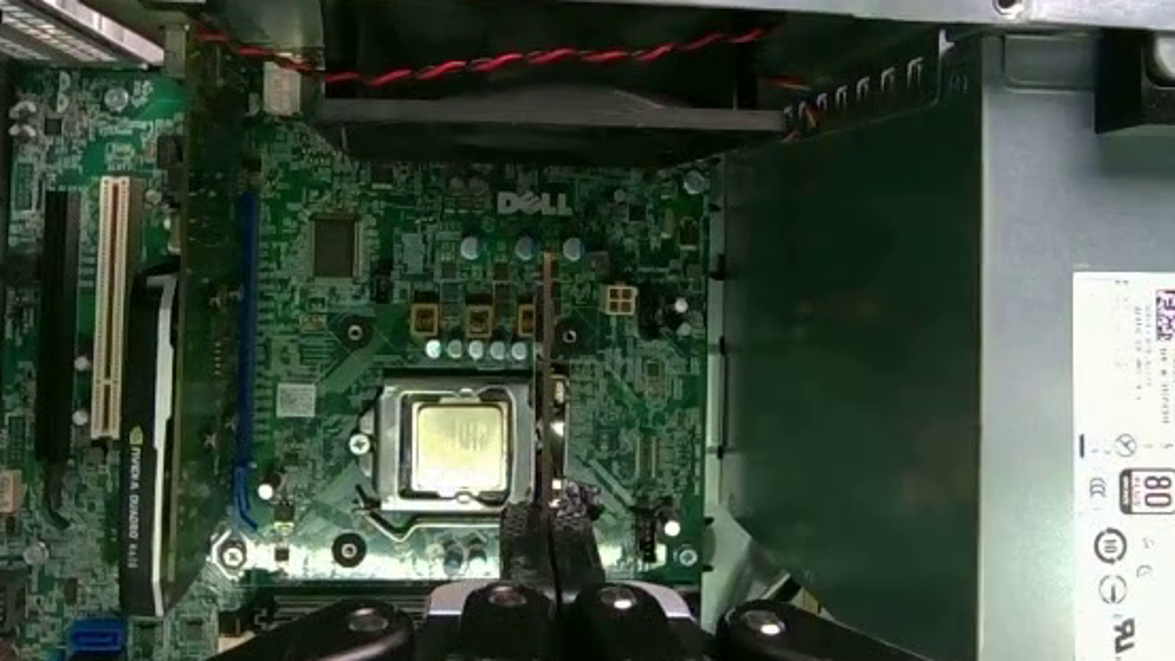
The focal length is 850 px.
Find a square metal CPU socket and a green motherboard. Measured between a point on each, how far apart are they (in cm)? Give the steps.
Square metal CPU socket: at (449, 434), depth: about 28.9 cm
Green motherboard: at (355, 290), depth: about 29.4 cm
Gap in the image plane: about 5.9 cm
Depth gap = 29.4 - 28.9 = 0.5 cm
Total distance = sqrt(gap in the image plane^2 + depth gap^2) = sqrt(5.9^2 + 0.5^2) = 5.9 cm
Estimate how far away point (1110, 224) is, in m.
0.162
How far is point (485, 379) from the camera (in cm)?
29.1
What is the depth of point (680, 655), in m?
0.100
